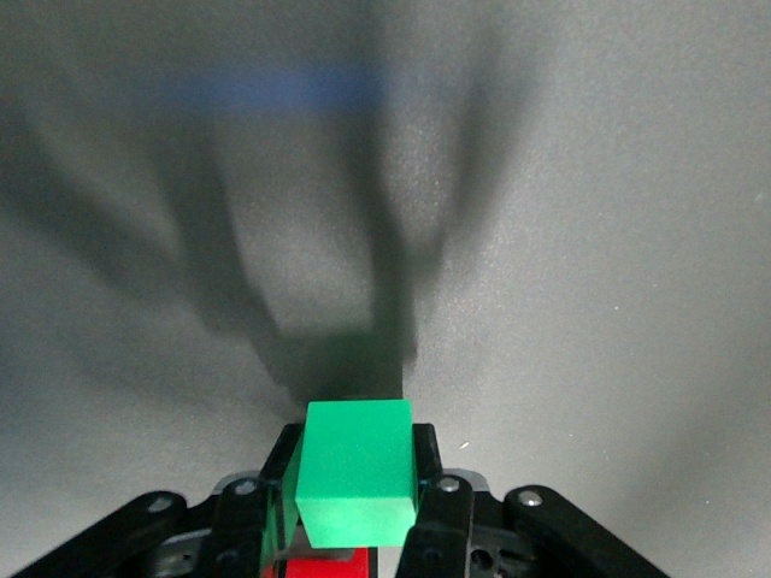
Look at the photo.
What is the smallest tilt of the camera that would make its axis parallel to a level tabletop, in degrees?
50°
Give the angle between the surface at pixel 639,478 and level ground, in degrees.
0°
